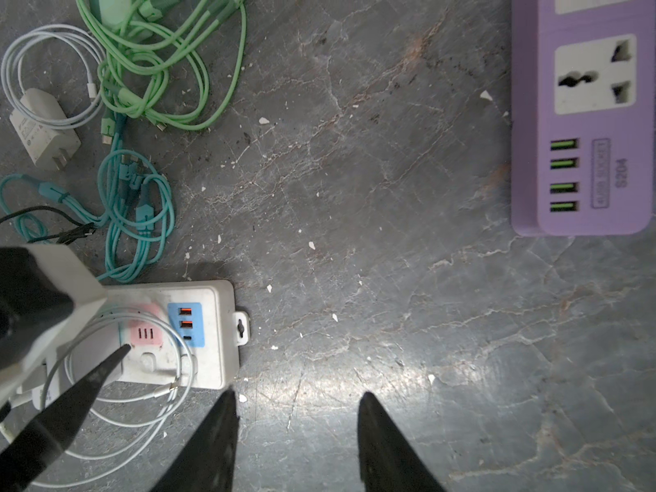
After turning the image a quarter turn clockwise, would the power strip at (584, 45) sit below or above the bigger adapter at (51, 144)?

Below

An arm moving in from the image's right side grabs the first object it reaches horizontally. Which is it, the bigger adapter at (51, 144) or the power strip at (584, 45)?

The power strip

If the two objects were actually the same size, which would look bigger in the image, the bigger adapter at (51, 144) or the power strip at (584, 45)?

The power strip

